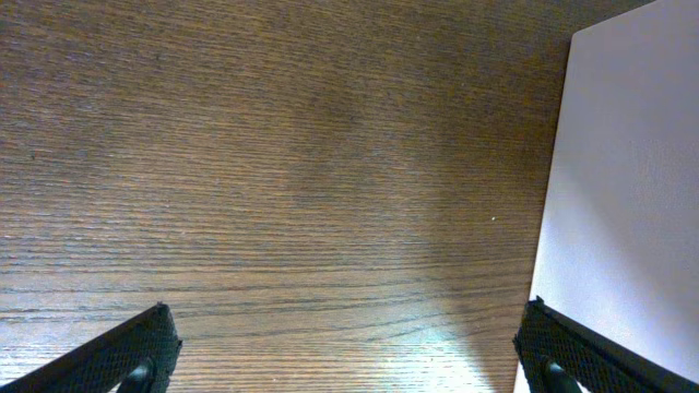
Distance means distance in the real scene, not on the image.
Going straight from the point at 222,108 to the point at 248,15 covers 3.7 centimetres.
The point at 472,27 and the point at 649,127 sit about 7.7 centimetres from each other.
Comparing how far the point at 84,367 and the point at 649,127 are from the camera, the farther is the point at 649,127.
